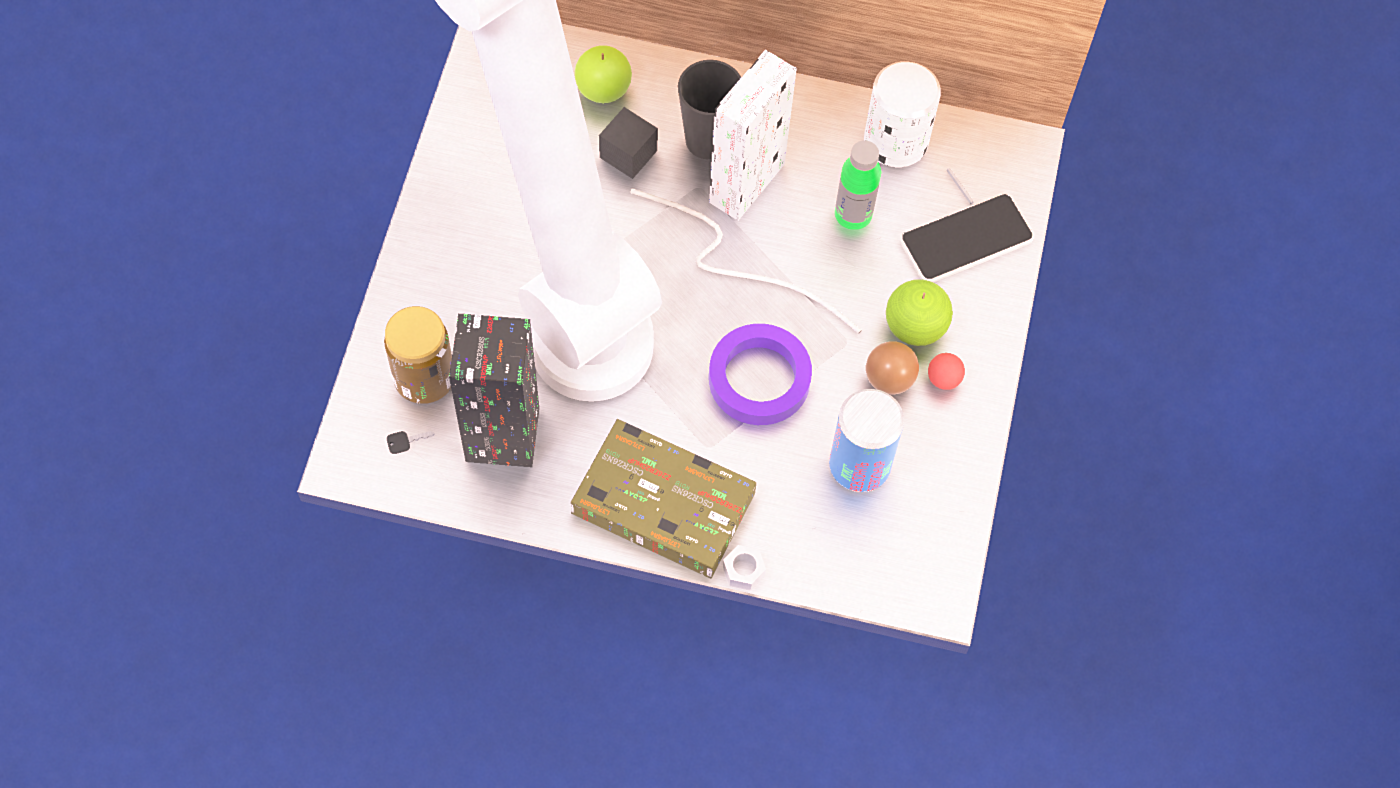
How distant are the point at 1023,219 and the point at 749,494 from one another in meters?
0.47

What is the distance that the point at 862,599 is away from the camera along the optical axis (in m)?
2.08

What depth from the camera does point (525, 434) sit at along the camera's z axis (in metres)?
2.06

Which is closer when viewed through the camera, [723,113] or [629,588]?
[723,113]

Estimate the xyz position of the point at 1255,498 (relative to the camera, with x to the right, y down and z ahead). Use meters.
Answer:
(0.795, 0.150, 2.901)

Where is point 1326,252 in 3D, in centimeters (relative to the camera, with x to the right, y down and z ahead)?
(95.2, -21.5, 307.8)

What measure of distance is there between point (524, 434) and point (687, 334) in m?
0.25

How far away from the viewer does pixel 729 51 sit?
2542 millimetres

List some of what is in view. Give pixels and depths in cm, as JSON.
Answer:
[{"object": "ball", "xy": [892, 367], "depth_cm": 213.5}]

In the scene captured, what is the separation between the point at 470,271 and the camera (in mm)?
2231

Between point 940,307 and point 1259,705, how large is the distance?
0.95 metres

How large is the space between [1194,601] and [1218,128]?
0.79 m

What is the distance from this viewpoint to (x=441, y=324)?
81.85 inches

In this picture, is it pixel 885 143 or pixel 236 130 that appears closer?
pixel 885 143

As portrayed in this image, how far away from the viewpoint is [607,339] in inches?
81.48

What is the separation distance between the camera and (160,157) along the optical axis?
309.2 centimetres

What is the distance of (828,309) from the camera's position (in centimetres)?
222.0

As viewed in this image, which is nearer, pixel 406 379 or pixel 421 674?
pixel 406 379
